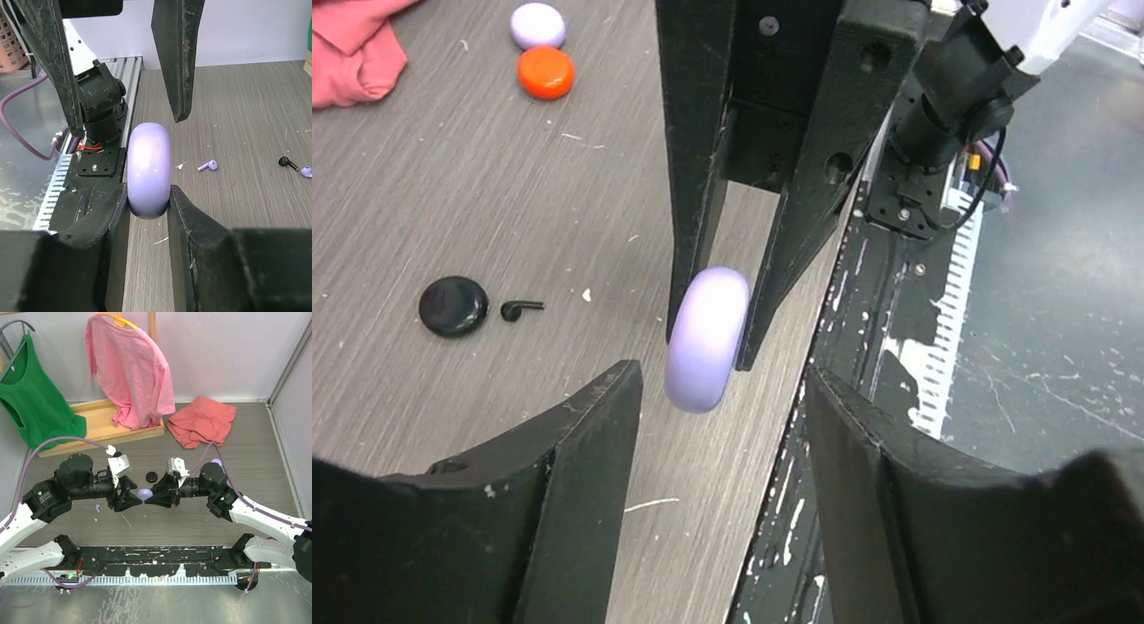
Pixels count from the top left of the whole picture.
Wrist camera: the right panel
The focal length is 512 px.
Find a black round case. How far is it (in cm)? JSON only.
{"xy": [453, 306], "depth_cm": 38.2}
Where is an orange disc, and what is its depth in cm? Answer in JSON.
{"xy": [547, 73], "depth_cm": 45.3}
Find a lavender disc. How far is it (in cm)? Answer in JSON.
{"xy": [536, 22], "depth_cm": 46.5}
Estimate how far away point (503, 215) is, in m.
0.430
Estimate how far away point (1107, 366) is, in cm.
48.3
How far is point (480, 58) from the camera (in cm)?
46.8
